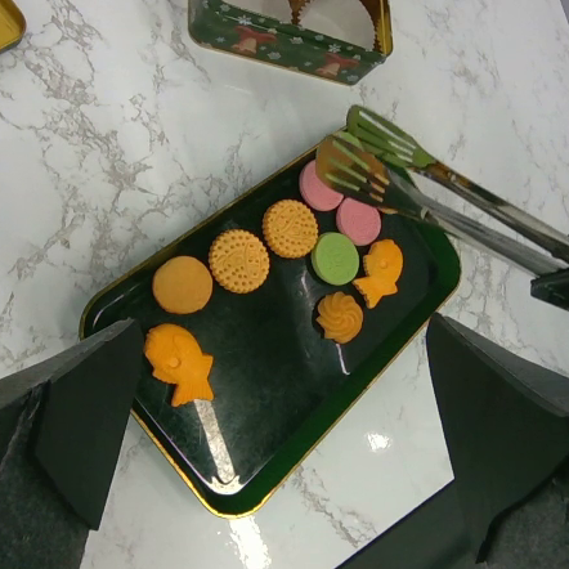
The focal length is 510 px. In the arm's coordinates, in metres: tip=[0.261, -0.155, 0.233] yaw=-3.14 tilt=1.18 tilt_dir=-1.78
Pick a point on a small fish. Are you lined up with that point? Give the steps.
Small fish: pixel (174, 354)
Spot straight below the gripper: (135, 366)
Offset right in the image ~ 0.021 m
Offset up in the image ~ 0.008 m
Image right, in the arm's axes = (cos(yaw), sin(yaw)) = (cos(-3.14), sin(-3.14)) = (-1.000, -0.002)
Image up, in the arm's axes = (-sin(yaw), cos(yaw)) = (0.002, -1.000)
Move = offset right * image right + offset up * image up = 0.021 * (-1.000, -0.002) + 0.008 * (0.002, -1.000) = (-0.021, -0.008) m
Goal = tip + move = (0.261, -0.155) + (-0.021, -0.008) = (0.240, -0.163) m
Distance to move = sqrt((-0.021)**2 + (-0.008)**2) = 0.022 m
Lined up (within 0.02 m)? 0.022 >= 0.02, so no
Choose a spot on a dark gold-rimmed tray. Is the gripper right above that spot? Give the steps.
Dark gold-rimmed tray: pixel (283, 384)
Spot straight below the gripper: (135, 366)
Offset right in the image ~ 0.112 m
Offset up in the image ~ -0.011 m
Image right, in the arm's axes = (cos(yaw), sin(yaw)) = (cos(-3.14), sin(-3.14)) = (-1.000, -0.002)
Image up, in the arm's axes = (-sin(yaw), cos(yaw)) = (0.002, -1.000)
Move = offset right * image right + offset up * image up = 0.112 * (-1.000, -0.002) + (-0.011) * (0.002, -1.000) = (-0.112, 0.011) m
Goal = tip + move = (0.261, -0.155) + (-0.112, 0.011) = (0.149, -0.144) m
Distance to move = sqrt((-0.112)**2 + 0.011**2) = 0.113 m
Lined up (within 0.02 m)? 0.113 >= 0.02, so no
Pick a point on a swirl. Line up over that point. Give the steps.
Swirl: pixel (340, 313)
Spot straight below the gripper: (135, 366)
Offset right in the image ~ 0.156 m
Offset up in the image ~ 0.046 m
Image right, in the arm's axes = (cos(yaw), sin(yaw)) = (cos(-3.14), sin(-3.14)) = (-1.000, -0.002)
Image up, in the arm's axes = (-sin(yaw), cos(yaw)) = (0.002, -1.000)
Move = offset right * image right + offset up * image up = 0.156 * (-1.000, -0.002) + 0.046 * (0.002, -1.000) = (-0.156, -0.046) m
Goal = tip + move = (0.261, -0.155) + (-0.156, -0.046) = (0.105, -0.201) m
Distance to move = sqrt((-0.156)**2 + (-0.046)**2) = 0.163 m
Already lined up (within 0.02 m)? 0.163 >= 0.02, so no
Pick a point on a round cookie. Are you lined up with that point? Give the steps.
Round cookie: pixel (183, 283)
Spot straight below the gripper: (135, 366)
Offset right in the image ~ 0.026 m
Offset up in the image ~ 0.058 m
Image right, in the arm's axes = (cos(yaw), sin(yaw)) = (cos(-3.14), sin(-3.14)) = (-1.000, -0.002)
Image up, in the arm's axes = (-sin(yaw), cos(yaw)) = (0.002, -1.000)
Move = offset right * image right + offset up * image up = 0.026 * (-1.000, -0.002) + 0.058 * (0.002, -1.000) = (-0.026, -0.058) m
Goal = tip + move = (0.261, -0.155) + (-0.026, -0.058) = (0.235, -0.213) m
Distance to move = sqrt((-0.026)**2 + (-0.058)**2) = 0.064 m
Lined up (within 0.02 m)? 0.064 >= 0.02, so no
